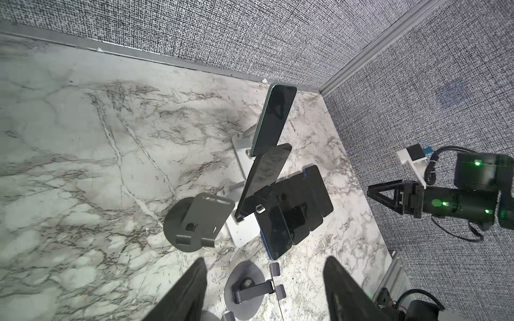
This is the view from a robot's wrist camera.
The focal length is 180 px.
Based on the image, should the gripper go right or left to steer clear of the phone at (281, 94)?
left
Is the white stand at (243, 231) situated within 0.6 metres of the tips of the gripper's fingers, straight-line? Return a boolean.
true
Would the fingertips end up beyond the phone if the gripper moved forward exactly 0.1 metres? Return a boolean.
false
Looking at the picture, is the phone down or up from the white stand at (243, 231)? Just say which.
up
